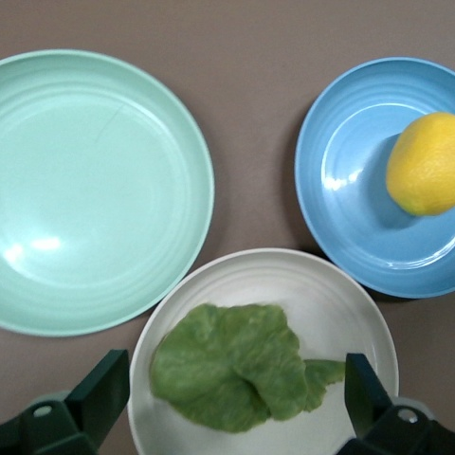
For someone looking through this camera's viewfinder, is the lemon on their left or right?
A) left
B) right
B
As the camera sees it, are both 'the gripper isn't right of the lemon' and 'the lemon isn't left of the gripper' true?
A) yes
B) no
A
